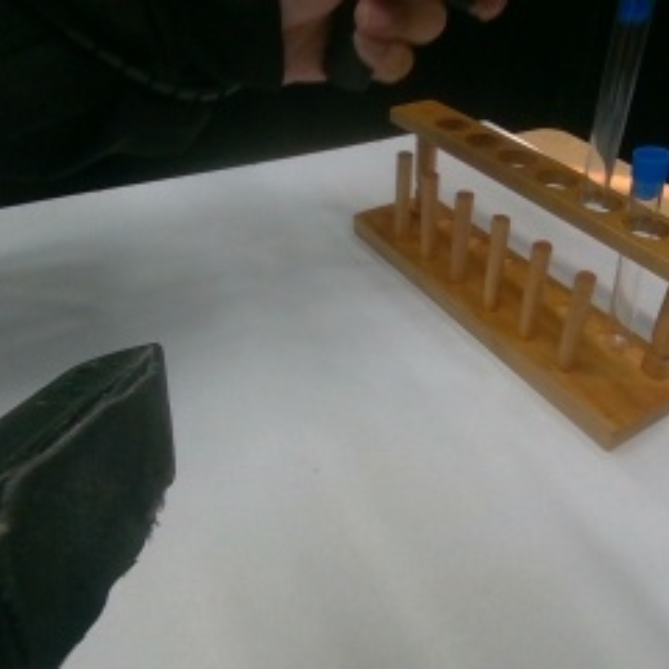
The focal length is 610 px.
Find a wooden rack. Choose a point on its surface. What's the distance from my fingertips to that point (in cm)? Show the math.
Where the fingertips would meet: at (451, 368), depth ≈ 11.2 cm
Wooden rack: at (614, 383), depth ≈ 30.6 cm
Forward = object depth − fingertip depth = 30.6 − 11.2 = 19.4 cm
Right of the fingertips ≈ 9.8 cm
Down from the fingertips ≈ 1.9 cm
Distance = √(forward² + right² + down²) = √(19.4² + 9.8² + 1.9²) = 21.8 cm
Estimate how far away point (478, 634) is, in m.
0.220
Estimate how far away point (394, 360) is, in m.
0.334
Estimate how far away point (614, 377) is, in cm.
30.9
